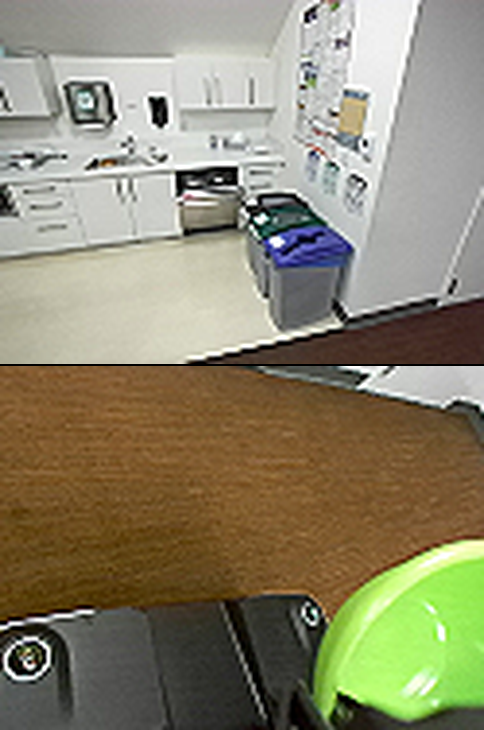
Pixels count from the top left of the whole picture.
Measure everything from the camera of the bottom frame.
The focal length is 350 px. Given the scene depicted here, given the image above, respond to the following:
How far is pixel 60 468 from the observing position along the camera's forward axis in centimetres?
86.6

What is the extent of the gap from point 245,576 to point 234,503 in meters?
0.216

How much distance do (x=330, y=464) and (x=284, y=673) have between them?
2.706ft

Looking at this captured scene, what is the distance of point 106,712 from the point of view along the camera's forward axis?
0.496 m

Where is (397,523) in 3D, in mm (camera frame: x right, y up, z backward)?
(602, 98, -1348)

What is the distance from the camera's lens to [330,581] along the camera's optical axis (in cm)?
106.2

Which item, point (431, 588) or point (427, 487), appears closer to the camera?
point (431, 588)

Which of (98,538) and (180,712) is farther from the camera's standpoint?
(98,538)

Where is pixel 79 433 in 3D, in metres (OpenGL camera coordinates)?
(-0.428, 0.302, -0.940)

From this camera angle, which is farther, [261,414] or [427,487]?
[427,487]

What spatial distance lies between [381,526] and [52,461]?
1072 mm

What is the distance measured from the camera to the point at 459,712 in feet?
0.309

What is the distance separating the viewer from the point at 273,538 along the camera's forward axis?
1021mm

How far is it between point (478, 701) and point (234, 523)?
85.9 centimetres

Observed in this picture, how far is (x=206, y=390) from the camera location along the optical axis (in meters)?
1.085

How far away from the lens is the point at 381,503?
1.337 m

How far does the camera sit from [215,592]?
88.1 cm
